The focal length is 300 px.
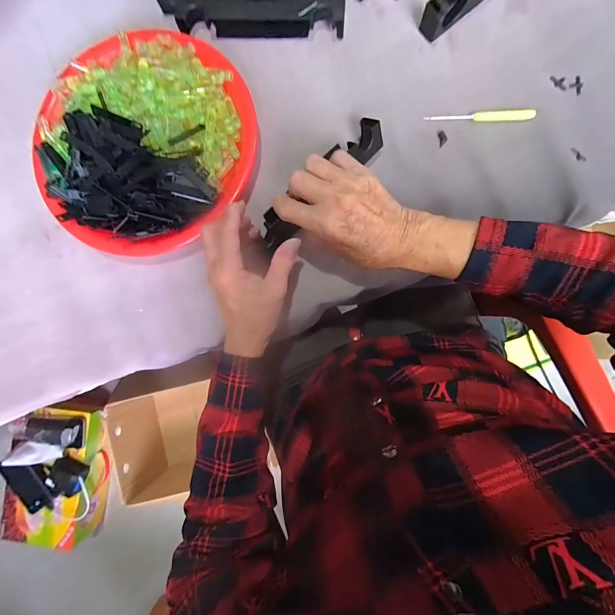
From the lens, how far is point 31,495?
0.756 m

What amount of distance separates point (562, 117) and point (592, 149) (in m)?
0.047

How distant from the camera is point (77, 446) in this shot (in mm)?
770

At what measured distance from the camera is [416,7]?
1.135 ft

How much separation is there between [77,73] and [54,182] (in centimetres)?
13.4

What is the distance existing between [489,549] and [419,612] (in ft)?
0.160

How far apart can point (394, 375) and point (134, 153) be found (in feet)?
1.165

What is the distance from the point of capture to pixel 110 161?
30.5cm

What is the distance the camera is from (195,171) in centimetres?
33.1

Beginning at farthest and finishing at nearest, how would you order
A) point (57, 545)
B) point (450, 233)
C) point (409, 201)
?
point (57, 545) > point (409, 201) > point (450, 233)

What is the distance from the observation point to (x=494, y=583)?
14.4cm

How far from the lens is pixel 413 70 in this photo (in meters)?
0.343

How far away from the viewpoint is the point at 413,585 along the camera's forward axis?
6.09 inches

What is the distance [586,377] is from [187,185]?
1.593ft

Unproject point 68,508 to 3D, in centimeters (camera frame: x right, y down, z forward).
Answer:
(-61.2, 51.5, 75.6)

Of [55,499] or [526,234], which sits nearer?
[526,234]

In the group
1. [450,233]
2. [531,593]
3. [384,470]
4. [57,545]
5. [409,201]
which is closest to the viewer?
[531,593]

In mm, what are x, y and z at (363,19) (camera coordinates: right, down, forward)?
(67, -344, 352)

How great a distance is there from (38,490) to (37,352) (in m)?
0.679

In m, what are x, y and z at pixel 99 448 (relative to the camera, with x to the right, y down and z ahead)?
(-0.575, 0.388, 0.814)

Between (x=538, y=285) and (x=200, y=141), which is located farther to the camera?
(x=200, y=141)

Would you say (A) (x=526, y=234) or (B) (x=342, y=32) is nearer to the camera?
(A) (x=526, y=234)

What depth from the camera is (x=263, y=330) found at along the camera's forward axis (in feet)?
0.936
